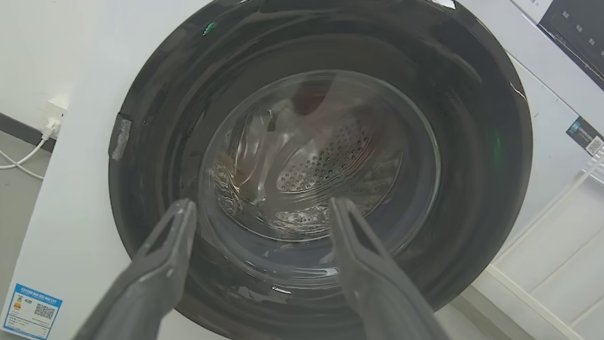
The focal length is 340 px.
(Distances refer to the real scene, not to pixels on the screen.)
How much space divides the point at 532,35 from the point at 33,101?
1.208m

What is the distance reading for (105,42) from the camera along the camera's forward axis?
352 millimetres

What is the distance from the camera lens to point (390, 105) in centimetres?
42.8

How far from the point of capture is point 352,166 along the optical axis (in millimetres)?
497

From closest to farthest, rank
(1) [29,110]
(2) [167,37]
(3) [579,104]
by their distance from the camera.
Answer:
(2) [167,37] < (3) [579,104] < (1) [29,110]

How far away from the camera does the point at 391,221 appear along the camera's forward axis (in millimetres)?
523

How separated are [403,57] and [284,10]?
135 mm

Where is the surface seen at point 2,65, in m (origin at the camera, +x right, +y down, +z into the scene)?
(-0.866, -0.306, 0.911)

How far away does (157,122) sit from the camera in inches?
14.50

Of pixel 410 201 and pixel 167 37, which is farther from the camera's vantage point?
pixel 410 201

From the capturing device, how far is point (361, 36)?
1.206 ft

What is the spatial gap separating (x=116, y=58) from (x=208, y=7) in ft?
0.389

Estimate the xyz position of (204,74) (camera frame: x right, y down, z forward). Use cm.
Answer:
(-10.3, -10.1, 35.9)

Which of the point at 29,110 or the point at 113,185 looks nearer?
the point at 113,185

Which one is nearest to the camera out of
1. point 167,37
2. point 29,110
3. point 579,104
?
point 167,37

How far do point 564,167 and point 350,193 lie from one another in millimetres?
294

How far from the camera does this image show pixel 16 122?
981 mm

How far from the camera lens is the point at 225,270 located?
480 mm

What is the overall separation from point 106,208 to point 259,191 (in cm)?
21.1

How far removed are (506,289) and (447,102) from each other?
191.0 cm

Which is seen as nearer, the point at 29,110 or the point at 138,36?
the point at 138,36

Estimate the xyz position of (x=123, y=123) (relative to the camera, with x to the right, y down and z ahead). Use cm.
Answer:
(-19.2, -5.1, 35.6)

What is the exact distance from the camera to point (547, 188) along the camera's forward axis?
50.3cm
